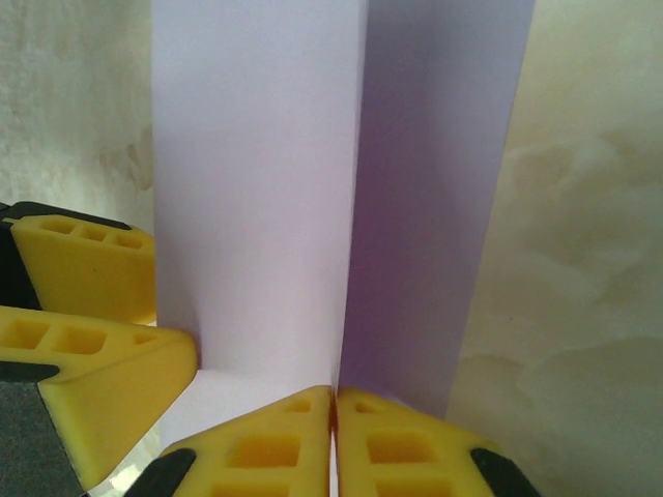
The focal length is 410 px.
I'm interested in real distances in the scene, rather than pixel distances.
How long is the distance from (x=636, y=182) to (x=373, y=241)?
0.052 metres

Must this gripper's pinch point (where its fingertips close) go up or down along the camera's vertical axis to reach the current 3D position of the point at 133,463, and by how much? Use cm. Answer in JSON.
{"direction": "down", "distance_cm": 9.4}

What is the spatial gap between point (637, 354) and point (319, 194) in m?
0.070

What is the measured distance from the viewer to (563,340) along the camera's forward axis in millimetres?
73

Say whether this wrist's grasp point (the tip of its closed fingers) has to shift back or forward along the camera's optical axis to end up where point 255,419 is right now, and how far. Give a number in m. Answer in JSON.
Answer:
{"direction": "back", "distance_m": 0.020}

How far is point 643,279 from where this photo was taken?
0.064m

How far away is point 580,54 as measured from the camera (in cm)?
6.5

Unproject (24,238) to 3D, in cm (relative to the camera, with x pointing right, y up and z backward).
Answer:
(-10.3, 0.5, -13.4)

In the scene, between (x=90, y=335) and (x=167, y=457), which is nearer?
(x=167, y=457)

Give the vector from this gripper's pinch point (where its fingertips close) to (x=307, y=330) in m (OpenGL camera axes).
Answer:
(-0.007, 0.015, -0.015)

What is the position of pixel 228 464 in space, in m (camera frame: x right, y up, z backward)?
(-0.016, -0.032, -0.061)

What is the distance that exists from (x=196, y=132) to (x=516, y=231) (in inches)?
3.37

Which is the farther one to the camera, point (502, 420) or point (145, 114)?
point (145, 114)

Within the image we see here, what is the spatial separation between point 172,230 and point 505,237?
0.092 meters

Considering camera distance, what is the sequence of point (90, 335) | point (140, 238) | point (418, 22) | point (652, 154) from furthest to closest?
1. point (140, 238)
2. point (90, 335)
3. point (418, 22)
4. point (652, 154)

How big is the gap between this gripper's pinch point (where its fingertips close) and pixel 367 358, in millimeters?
17

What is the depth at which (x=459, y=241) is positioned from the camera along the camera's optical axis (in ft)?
0.275

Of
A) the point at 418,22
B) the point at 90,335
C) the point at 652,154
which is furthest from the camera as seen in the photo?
the point at 90,335

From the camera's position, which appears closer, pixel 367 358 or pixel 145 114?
pixel 367 358

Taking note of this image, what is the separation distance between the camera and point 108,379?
9.4 centimetres

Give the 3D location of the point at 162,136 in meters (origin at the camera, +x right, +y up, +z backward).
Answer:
(-0.049, 0.034, -0.117)

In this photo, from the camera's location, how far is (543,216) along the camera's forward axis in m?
0.072

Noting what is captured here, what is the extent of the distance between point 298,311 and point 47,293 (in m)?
0.099

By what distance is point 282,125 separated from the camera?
100 millimetres

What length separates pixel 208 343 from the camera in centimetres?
12.4

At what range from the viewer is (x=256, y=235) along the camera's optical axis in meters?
0.109

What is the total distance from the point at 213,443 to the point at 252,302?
0.051m
